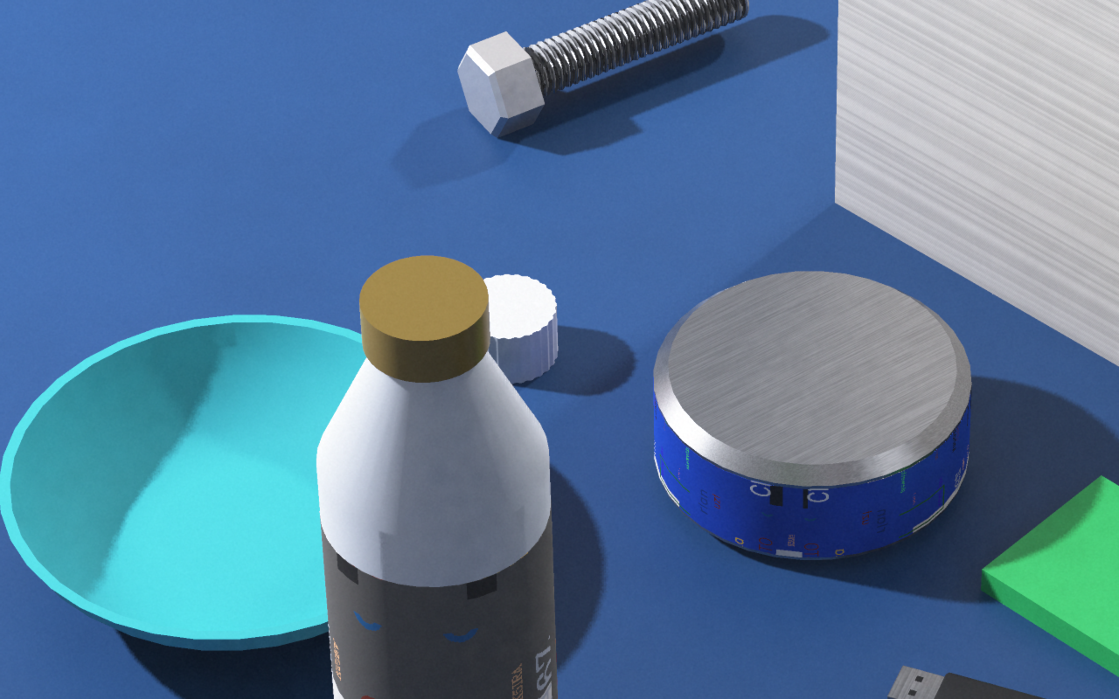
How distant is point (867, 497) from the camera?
51.29 inches

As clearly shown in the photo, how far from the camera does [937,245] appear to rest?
140.6 centimetres

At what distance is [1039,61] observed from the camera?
133.2cm

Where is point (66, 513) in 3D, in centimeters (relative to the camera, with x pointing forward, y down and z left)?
(132.5, 4.4, 13.2)

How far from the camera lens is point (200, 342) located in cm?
135.7

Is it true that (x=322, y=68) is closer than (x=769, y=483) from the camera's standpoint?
No

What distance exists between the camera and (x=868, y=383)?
132.0 cm

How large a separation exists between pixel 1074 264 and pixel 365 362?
0.897 feet

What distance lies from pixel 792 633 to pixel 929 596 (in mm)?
39

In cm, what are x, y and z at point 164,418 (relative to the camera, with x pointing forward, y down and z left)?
(135.3, 1.9, 10.7)

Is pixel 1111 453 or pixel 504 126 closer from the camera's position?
pixel 1111 453

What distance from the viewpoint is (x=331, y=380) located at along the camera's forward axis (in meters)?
1.354

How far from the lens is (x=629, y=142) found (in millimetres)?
1452

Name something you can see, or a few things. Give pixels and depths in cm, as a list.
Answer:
- bolt [577,55]: 145.7 cm
- can [811,415]: 131.2 cm

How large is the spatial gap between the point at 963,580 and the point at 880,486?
3.6 cm

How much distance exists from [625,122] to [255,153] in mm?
109

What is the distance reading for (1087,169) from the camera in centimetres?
134.1

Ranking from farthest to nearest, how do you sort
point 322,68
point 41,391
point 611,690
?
1. point 322,68
2. point 41,391
3. point 611,690
